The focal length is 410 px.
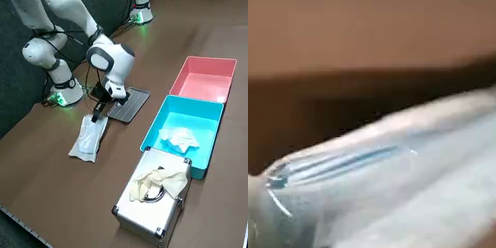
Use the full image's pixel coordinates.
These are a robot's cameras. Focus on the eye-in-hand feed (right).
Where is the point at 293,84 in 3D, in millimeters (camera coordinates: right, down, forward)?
(-33, -17, 170)

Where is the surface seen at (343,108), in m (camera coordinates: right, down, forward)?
(-0.014, -0.007, 0.188)

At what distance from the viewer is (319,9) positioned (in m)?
0.155

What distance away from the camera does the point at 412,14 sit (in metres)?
0.174

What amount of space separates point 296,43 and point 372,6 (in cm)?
3.3

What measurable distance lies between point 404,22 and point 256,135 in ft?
0.263

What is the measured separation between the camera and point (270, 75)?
16.3 cm

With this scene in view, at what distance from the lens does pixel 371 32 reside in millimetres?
170

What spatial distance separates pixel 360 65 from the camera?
17.8 cm

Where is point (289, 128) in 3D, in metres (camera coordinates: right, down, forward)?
(-0.038, 0.002, 0.182)

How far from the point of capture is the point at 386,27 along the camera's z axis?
17.2cm

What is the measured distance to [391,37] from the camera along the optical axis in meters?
0.176

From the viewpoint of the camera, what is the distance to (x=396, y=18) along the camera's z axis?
0.563 feet

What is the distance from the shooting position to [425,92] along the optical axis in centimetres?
20.3
